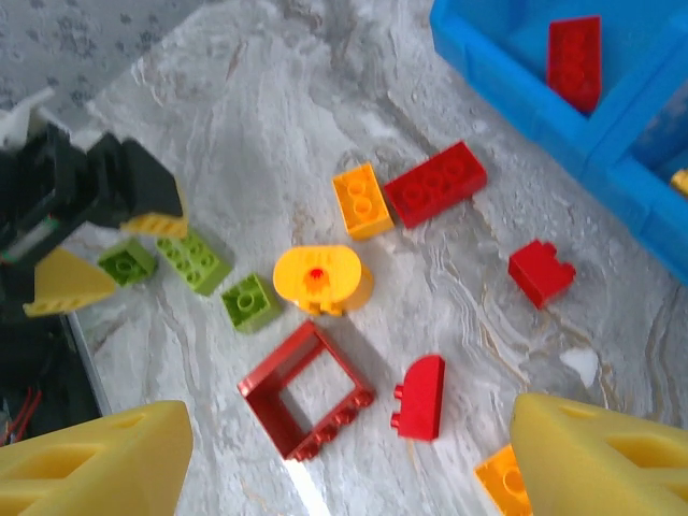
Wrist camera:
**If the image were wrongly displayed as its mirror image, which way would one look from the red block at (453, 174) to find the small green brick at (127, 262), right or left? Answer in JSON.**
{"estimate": "right"}

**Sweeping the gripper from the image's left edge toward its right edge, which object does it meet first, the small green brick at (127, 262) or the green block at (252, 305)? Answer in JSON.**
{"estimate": "the small green brick"}

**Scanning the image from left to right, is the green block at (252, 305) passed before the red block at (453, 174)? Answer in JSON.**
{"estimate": "yes"}

